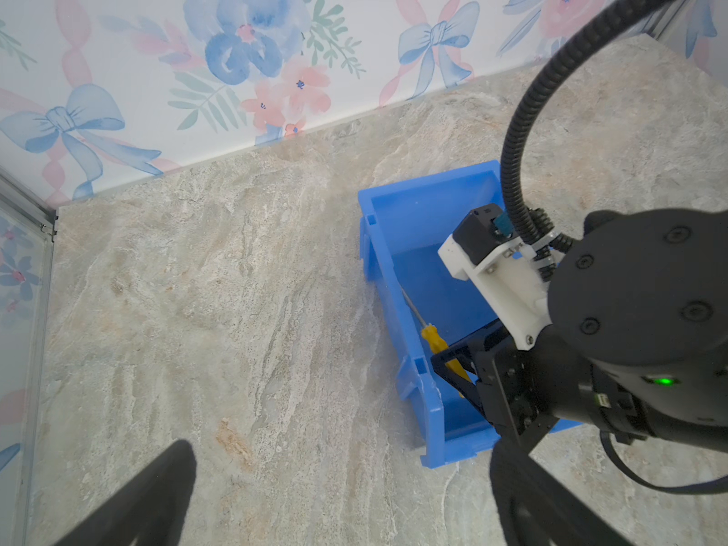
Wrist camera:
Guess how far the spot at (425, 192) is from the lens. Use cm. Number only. 32.2
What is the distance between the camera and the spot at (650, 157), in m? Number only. 0.483
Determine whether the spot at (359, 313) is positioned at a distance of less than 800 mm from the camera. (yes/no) yes
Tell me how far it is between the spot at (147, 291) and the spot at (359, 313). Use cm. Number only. 27.3
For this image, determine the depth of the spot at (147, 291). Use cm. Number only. 37.3
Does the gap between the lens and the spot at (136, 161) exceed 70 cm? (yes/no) no
